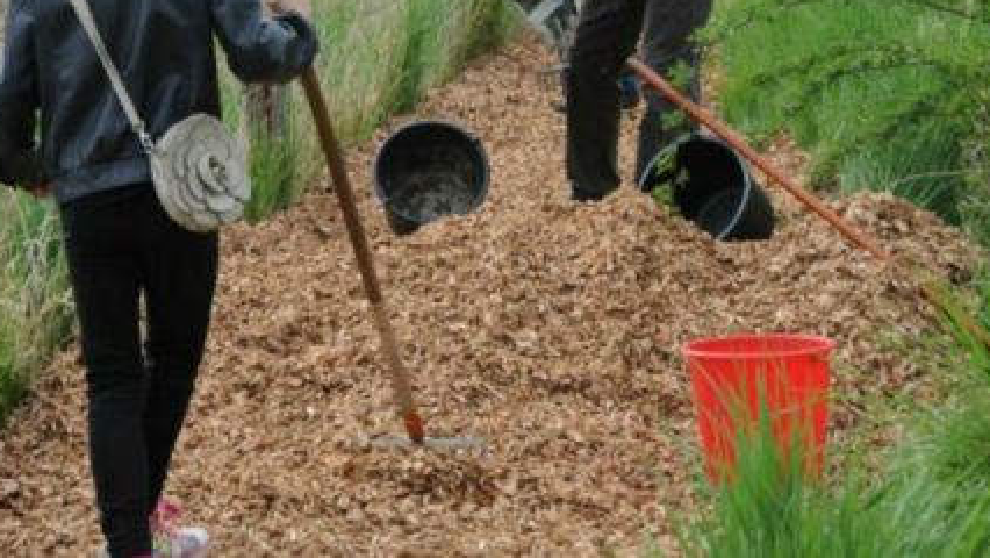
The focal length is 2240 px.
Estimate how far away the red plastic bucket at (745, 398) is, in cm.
414.1
